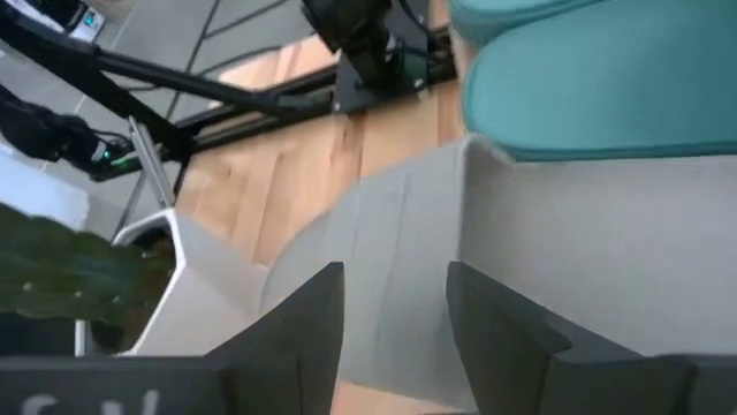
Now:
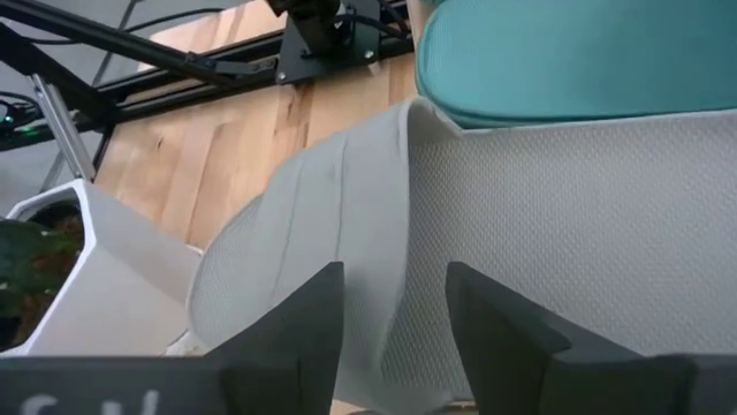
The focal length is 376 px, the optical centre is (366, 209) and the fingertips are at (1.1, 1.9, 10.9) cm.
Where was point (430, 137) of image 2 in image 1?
[485, 170]
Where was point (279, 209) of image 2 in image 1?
[342, 232]
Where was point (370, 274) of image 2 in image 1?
[420, 290]
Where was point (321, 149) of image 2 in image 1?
[384, 178]
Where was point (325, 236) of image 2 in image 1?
[382, 255]
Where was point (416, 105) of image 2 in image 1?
[474, 144]
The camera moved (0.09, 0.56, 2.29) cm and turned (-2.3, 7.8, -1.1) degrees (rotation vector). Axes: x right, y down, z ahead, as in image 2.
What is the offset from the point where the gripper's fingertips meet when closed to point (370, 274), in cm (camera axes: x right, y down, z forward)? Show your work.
Match in image 1: (420, 290)
Lens distortion: small
With the camera's turn undone = (420, 290) rotated by (2.3, -7.8, 1.1) degrees = (367, 274)
Disparity in x = 367 - 370 = -3 px, too small to triangulate
Depth by eye: about 11.3 cm
Right of the camera = (x - centre x) * depth / focal length = (370 - 366) * 11.3 / 376 = 0.1 cm
Down from the camera = (y - centre y) * depth / focal length = (274 - 209) * 11.3 / 376 = 2.0 cm
From the fingertips = (right, down, depth) - fingertips = (0.1, 2.0, 11.3) - (1.1, 1.9, 10.9) = (-1.0, 0.1, 0.4) cm
Between the fingers? yes
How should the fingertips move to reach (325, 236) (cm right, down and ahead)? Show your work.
Match in image 1: (382, 255)
Lens distortion: small, but the parallax is too slight for a reliable depth
Depth by eye: about 12.8 cm
Right of the camera = (x - centre x) * depth / focal length = (325 - 366) * 12.8 / 376 = -1.4 cm
Down from the camera = (y - centre y) * depth / focal length = (236 - 209) * 12.8 / 376 = 0.9 cm
From the fingertips = (right, down, depth) - fingertips = (-1.4, 0.9, 12.8) - (1.1, 1.9, 10.9) = (-2.5, -1.0, 1.9) cm
Between the fingers? no
